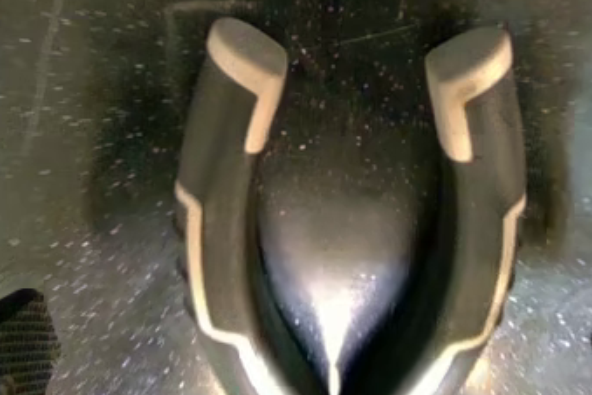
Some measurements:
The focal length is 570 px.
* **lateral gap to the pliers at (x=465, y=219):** Right: 2.4 cm
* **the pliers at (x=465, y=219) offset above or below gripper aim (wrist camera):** Up: 2.1 cm
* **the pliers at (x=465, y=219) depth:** 8.8 cm
